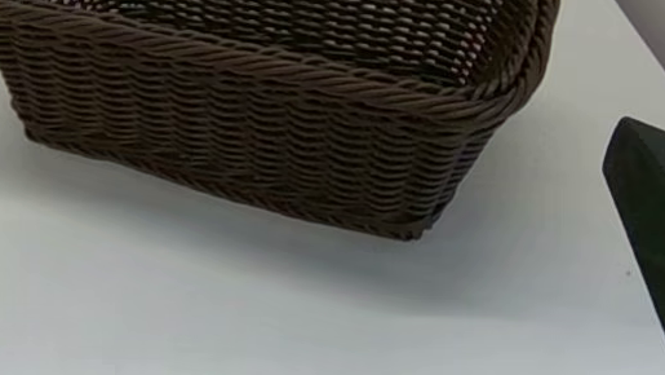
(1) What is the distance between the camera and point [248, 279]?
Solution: about 36.6 cm
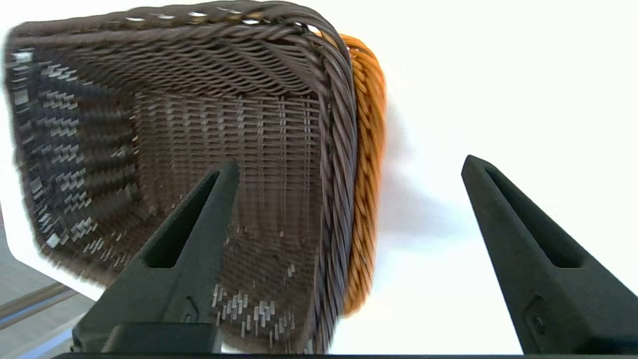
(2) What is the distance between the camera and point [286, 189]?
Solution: about 32.3 cm
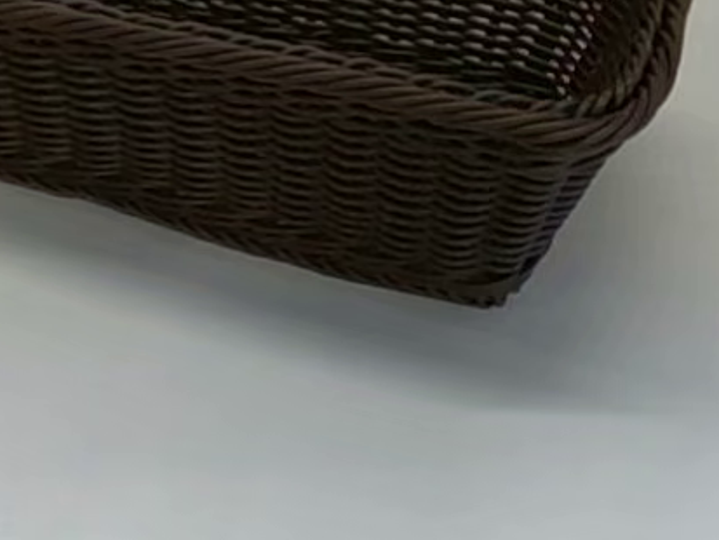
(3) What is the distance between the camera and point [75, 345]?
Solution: about 36.3 cm
